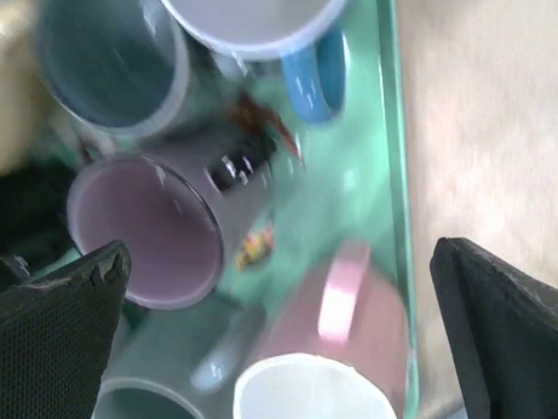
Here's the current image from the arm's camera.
[request] How far does the hand have to reach forward to get level with the tray at pixel <338, 197>?
[reply] About 4.9 in along the axis.
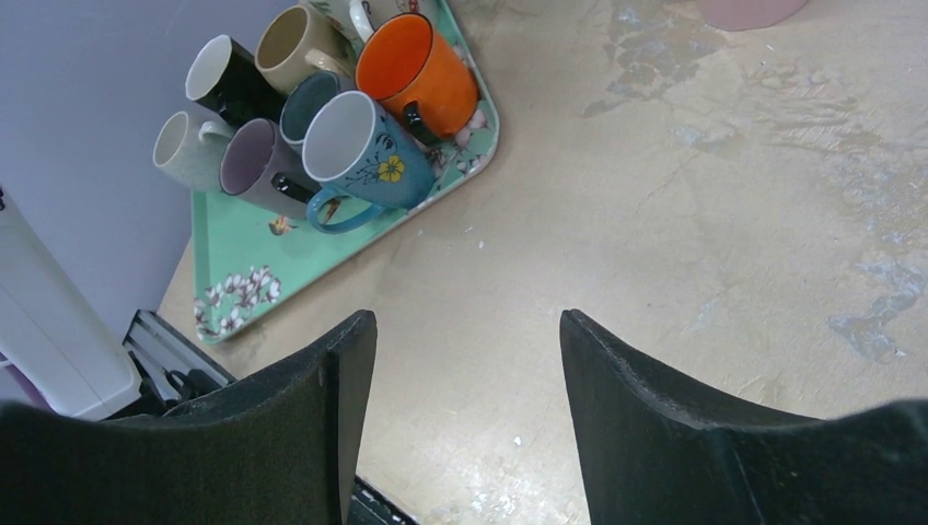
[request] How far does the hand have to reach forward to get level with the orange mug?
[reply] About 12.5 in along the axis.
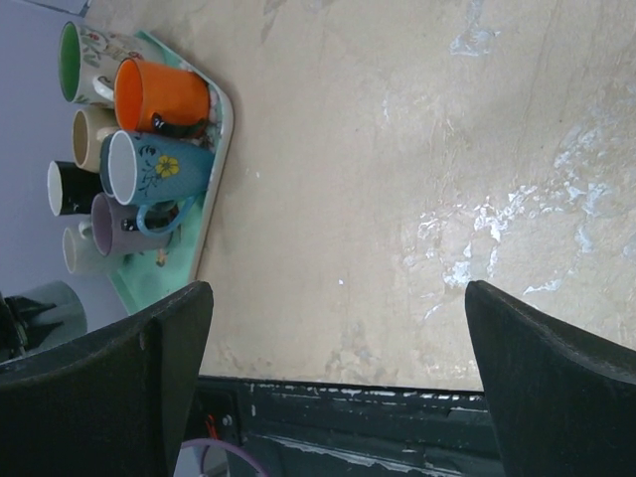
[request] How far does the hand have to reach forward to get level with the orange mug?
[reply] About 13.9 in along the axis.
